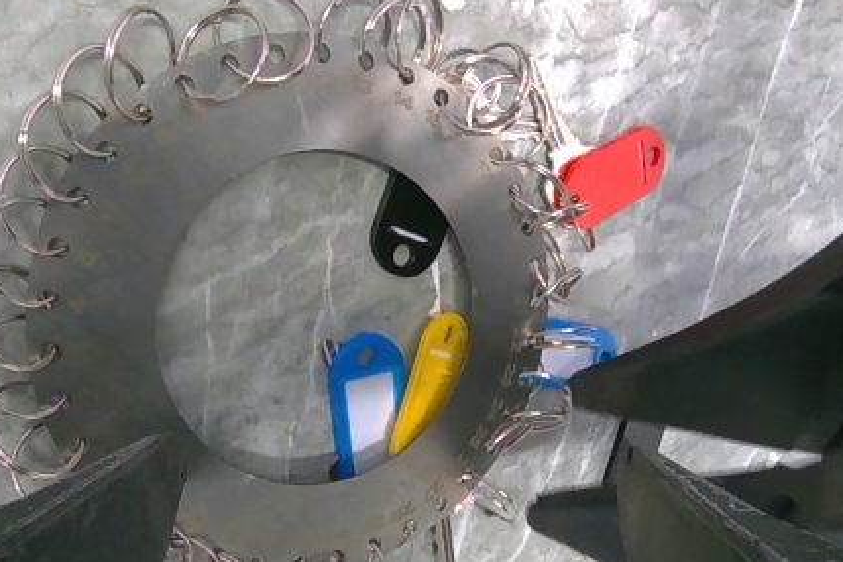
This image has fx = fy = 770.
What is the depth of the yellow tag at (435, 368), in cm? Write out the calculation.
True span: about 3.8 cm
Endpoints: (411, 442), (453, 316)
Span in the image = sqrt((453 - 411)^2 + (442 - 316)^2) = 133 px
Depth = focal length * true span / span in the image = 770 * 3.8 / 133 = 22.0 cm
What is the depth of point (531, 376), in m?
0.240
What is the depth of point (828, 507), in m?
0.151
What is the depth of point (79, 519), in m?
0.108
